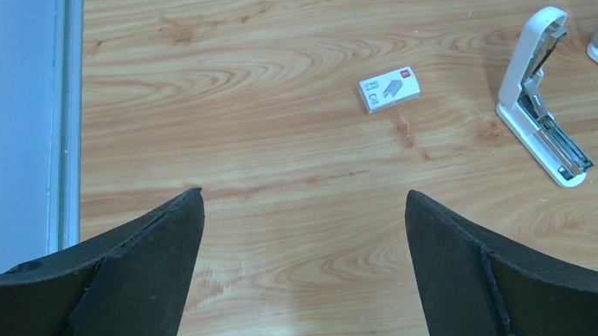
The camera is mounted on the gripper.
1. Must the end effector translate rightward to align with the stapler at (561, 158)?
yes
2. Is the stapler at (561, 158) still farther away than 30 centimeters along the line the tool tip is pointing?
no
